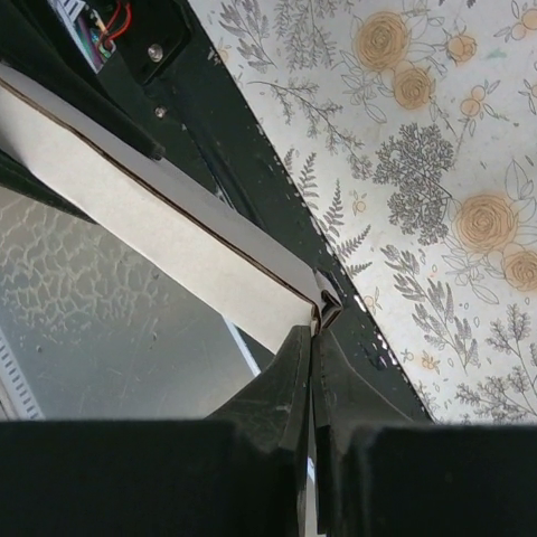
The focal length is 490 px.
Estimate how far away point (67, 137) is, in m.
0.147
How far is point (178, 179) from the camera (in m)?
0.158
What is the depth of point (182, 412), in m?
0.492
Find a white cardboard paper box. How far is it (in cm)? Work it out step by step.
Location: (141, 198)
Endpoints: (96, 220), (143, 156)
Span in pixels = sqrt((143 - 96)^2 + (220 - 156)^2) = 79 px
True span ≈ 2.5 cm
Depth = focal length * true span / span in pixels = 490 * 2.5 / 79 = 15.5 cm
